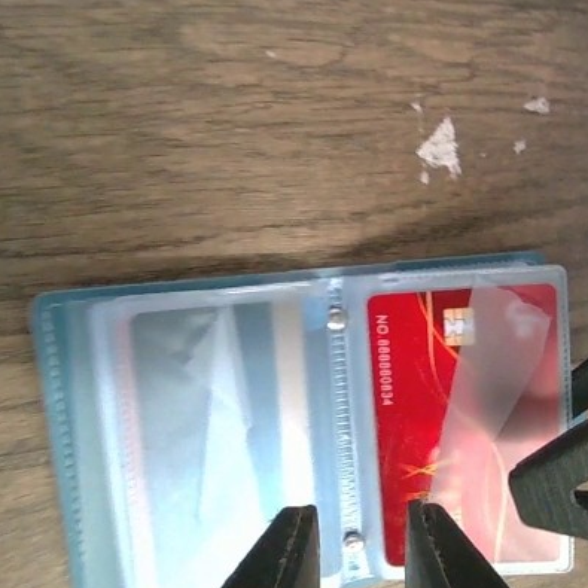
In image terms, is the red credit card near (444,411) left of the end effector? Reply YES or NO.
=> NO
How far forward must the end effector still travel before its fingertips come level with the red credit card near (444,411)? Report lengths in meters.
=> around 0.073 m
